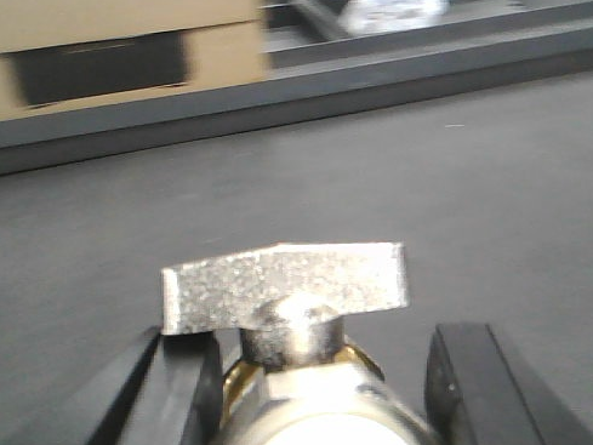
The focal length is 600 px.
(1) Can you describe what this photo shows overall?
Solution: A shiny metal piece with a flat, speckled bar across its top is seen close up at the bottom of the view, with dark shapes on either side of it. Behind it is a plain dark grey surface with a raised edge running across the far side. Beyond that edge, a blurry tan object with a dark rectangular patch sits at the top left.
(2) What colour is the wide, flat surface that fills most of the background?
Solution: It is dark grey.
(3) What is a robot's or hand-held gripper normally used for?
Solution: It is normally used for grasping and holding objects so they can be picked up or moved.
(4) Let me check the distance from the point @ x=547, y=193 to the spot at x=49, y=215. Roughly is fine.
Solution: 62 centimetres or so.
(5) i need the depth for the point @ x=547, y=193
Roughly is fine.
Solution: Roughly 71 centimetres from the viewpoint.
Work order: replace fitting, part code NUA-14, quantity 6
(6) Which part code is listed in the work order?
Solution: NUA-14
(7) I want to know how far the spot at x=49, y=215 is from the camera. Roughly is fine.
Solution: It's 79 centimetres away.
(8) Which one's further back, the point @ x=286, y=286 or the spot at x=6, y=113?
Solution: I'd go with the spot at x=6, y=113.
